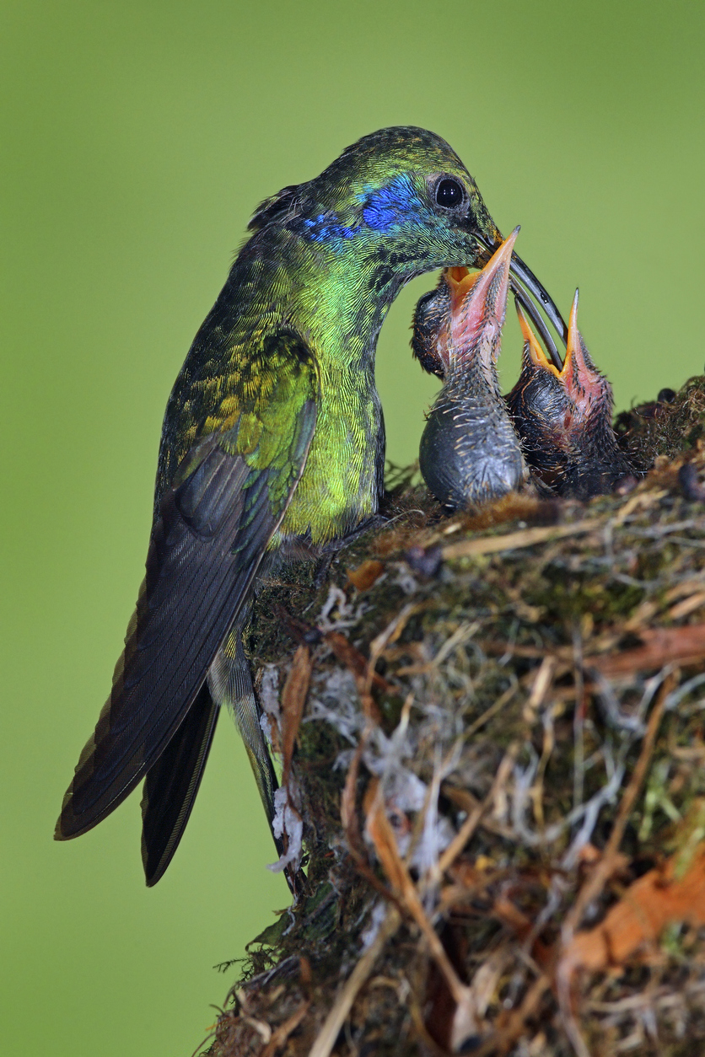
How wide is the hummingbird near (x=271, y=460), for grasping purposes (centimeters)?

2.8 cm

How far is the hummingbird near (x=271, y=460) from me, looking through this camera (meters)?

0.171 m

